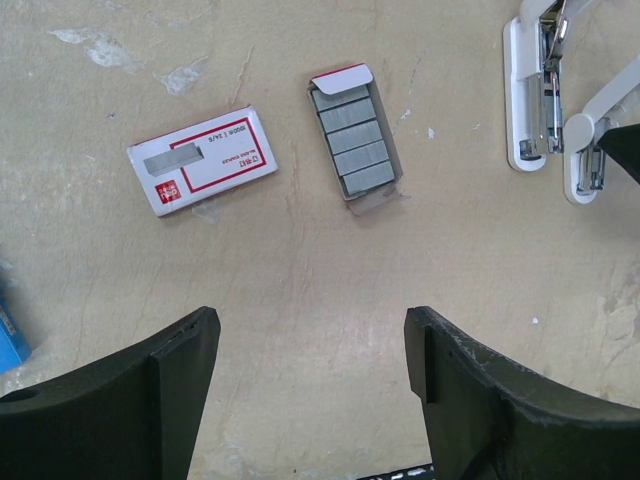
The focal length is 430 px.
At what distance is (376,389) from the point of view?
282 millimetres

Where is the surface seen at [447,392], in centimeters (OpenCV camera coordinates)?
(3.2, 3.8, 10.5)

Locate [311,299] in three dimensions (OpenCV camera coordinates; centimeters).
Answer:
(-0.5, 3.7, 26.5)

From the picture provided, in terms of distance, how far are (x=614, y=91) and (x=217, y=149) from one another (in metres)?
0.256

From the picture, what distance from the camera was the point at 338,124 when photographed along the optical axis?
0.255 m

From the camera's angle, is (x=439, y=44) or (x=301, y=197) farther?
(x=439, y=44)

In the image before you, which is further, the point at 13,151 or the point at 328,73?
the point at 328,73

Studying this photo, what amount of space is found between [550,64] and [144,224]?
269mm

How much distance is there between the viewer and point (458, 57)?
286 millimetres

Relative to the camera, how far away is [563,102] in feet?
1.032

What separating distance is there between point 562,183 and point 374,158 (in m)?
0.162

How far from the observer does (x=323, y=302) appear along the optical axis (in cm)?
26.7

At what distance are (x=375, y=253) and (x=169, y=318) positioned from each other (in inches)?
5.08

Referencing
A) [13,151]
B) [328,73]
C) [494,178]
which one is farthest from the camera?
[494,178]

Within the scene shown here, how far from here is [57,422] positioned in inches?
2.50

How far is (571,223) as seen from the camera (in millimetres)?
324

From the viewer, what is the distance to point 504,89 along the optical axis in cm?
29.7
